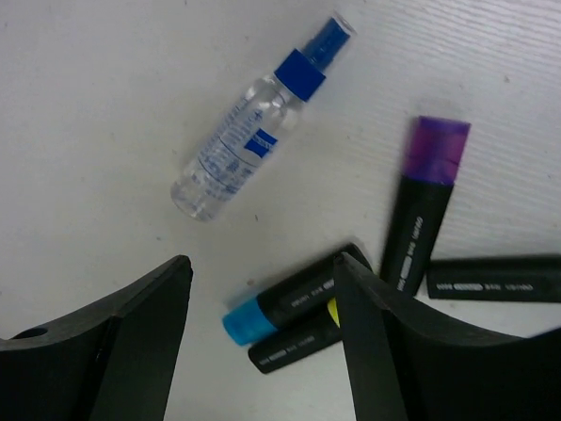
- the surface at (373, 329) camera depth: 9.0 centimeters
- depth order the surface at (76, 369) vs the surface at (431, 192) - farther: The surface at (431, 192)
- depth reading for the surface at (489, 312): 22.6 centimeters
- camera depth of the surface at (394, 143): 20.6 centimeters
- the surface at (102, 390) range from camera: 7.3 centimeters
